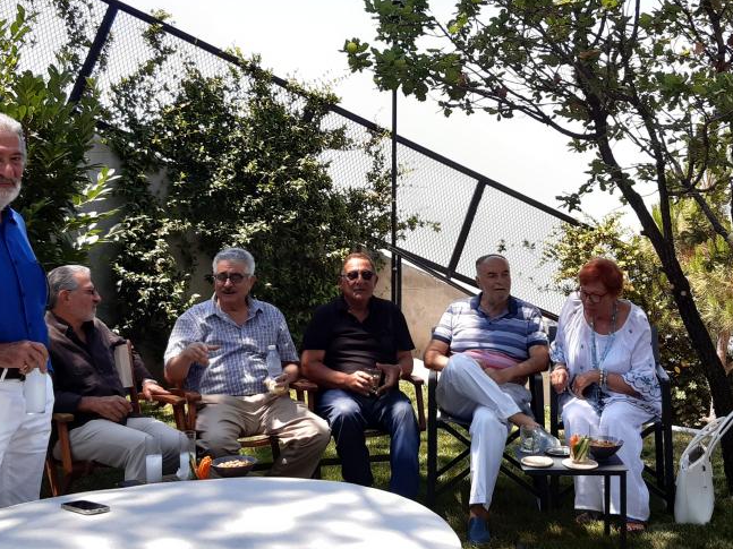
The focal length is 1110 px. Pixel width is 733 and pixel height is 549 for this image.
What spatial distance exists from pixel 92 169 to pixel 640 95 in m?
4.08

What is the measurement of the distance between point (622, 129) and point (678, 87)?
0.82 metres

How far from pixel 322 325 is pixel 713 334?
3683mm

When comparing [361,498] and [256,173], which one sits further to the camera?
[256,173]

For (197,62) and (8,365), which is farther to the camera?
(197,62)

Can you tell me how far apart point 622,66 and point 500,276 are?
1.22m

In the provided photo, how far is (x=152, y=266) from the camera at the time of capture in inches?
318

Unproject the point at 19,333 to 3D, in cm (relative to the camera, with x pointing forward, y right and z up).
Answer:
(354, -110, -19)

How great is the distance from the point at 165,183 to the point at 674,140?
4069mm

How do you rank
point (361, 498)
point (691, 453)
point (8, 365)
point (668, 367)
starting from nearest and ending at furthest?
1. point (361, 498)
2. point (8, 365)
3. point (691, 453)
4. point (668, 367)

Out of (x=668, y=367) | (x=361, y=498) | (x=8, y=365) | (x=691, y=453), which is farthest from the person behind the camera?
(x=668, y=367)

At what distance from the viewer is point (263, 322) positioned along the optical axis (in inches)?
216

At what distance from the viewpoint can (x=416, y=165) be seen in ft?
29.3

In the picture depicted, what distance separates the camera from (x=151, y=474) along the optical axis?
11.6ft

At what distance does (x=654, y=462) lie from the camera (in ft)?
22.2

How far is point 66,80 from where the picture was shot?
23.8ft

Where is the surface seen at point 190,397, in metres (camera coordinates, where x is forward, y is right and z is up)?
(5.23, -0.82, -0.57)

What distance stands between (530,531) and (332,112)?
4.46 metres

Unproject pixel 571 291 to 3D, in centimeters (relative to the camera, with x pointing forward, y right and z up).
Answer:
(879, 160, -13)

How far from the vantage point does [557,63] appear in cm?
560

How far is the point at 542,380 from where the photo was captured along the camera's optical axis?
5.85 metres

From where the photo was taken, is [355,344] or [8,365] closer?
[8,365]

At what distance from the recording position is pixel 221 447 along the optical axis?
5.15 metres
